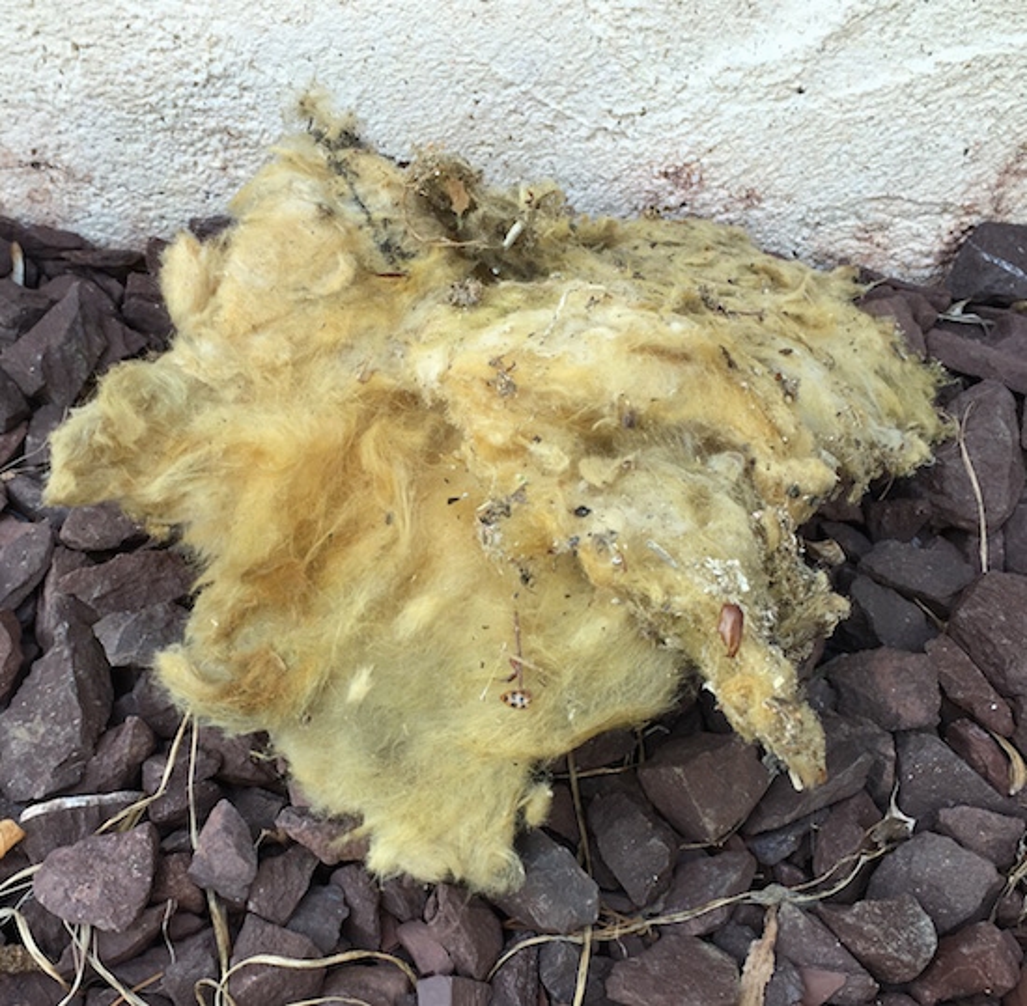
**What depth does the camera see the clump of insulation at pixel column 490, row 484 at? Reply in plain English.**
Depth: 48.9 cm.

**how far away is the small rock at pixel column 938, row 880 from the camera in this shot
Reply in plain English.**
About 49.3 cm from the camera.

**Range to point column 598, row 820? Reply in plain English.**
It's roughly 50.0 cm from the lens.

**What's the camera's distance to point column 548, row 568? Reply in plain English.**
Somewhere near 48.8 cm.

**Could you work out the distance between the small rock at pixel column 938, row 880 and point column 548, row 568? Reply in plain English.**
Roughly 16.0 cm.

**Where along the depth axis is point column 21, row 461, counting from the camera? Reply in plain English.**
Roughly 57.5 cm.

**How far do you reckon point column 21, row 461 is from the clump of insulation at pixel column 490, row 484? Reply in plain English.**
They're about 19.6 cm apart.

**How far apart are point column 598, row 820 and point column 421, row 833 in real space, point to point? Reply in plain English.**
6.3 cm

